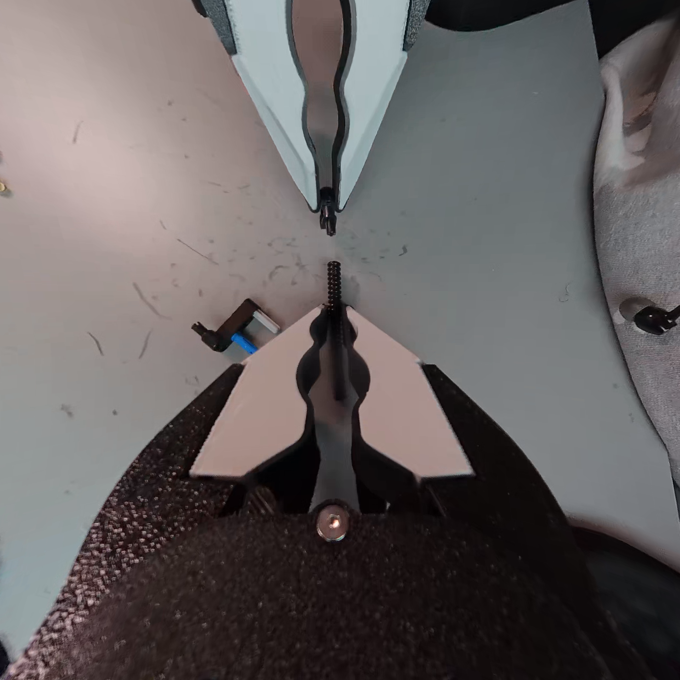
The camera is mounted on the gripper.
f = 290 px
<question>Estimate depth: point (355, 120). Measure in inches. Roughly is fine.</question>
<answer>It's 5 in away.</answer>
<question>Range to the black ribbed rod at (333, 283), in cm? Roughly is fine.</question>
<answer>15 cm or so.</answer>
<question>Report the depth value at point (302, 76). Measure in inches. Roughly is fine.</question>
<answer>Roughly 4 in.</answer>
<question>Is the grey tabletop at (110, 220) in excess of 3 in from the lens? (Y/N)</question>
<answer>Y</answer>
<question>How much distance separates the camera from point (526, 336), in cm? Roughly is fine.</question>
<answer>Approximately 16 cm.</answer>
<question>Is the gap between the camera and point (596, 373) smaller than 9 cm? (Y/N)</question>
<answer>N</answer>
